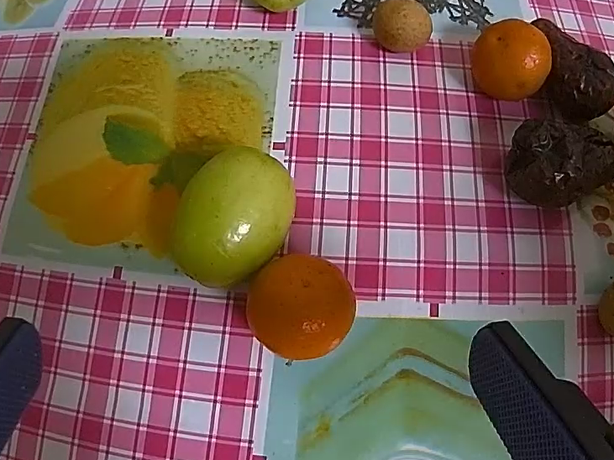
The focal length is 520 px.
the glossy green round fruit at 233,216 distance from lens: 16.7 cm
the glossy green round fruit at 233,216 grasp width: 4.9 cm
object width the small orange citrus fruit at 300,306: 3.5 cm
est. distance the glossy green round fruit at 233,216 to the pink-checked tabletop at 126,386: 7.8 cm
